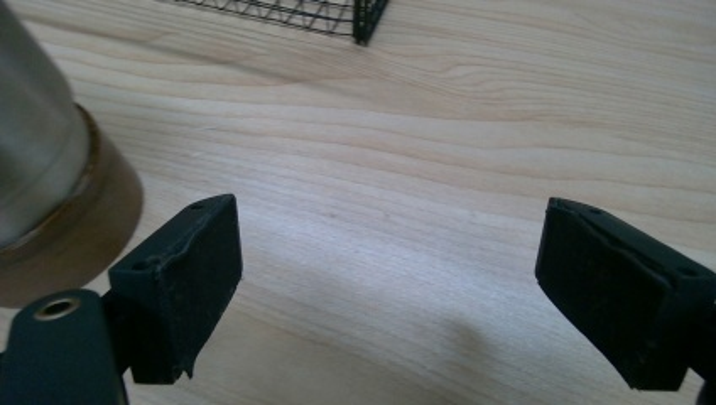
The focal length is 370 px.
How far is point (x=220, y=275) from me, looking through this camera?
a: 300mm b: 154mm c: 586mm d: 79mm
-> d
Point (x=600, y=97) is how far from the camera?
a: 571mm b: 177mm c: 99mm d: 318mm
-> b
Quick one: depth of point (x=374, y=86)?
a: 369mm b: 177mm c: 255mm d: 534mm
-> b
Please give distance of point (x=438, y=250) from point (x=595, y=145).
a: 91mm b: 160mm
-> a
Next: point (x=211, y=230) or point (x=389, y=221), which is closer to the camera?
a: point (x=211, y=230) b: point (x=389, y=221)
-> a
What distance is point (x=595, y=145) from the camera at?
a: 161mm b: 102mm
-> a
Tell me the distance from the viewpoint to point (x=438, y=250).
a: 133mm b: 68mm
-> a
